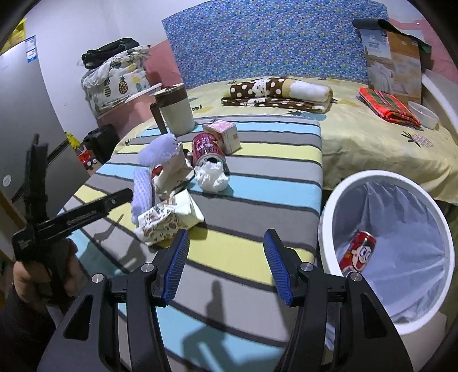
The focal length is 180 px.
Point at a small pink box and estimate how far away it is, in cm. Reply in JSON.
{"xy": [223, 134], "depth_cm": 30.1}
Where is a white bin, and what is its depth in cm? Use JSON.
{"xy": [371, 177], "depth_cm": 20.2}
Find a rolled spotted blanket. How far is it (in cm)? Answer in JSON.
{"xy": [274, 88], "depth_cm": 64.3}
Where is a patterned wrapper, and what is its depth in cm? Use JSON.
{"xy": [163, 220], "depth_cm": 18.6}
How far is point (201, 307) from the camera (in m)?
0.144
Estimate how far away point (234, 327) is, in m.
0.124
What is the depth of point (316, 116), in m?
0.549
